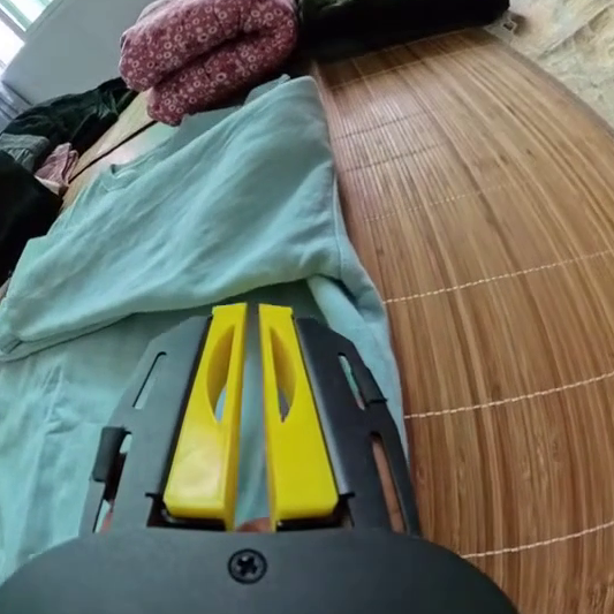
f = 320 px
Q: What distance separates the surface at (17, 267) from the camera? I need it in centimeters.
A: 44.9
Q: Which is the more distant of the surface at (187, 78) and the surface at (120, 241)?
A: surface at (187, 78)
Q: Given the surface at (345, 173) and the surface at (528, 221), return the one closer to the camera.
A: surface at (528, 221)
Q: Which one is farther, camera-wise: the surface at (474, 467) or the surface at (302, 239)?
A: surface at (302, 239)
